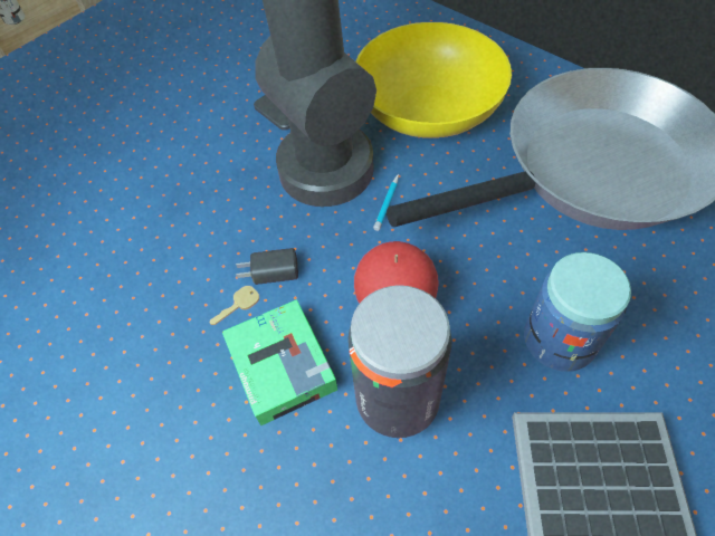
The bowl at column 435, row 78 vs the plug at column 272, row 266: is the first one nearer the camera?
nope
For this image, is the key at column 240, row 302 less than 18 inches away from the camera?
nope
Let me know the depth of the box at column 279, row 362. Report lengths in inches.
~21.3 inches
Is the point at column 495, row 310 nearer than 50 inches to the camera or not?
yep
In terms of depth, which comes first from the camera: the point at column 401, row 46 or the point at column 295, row 66?
the point at column 295, row 66
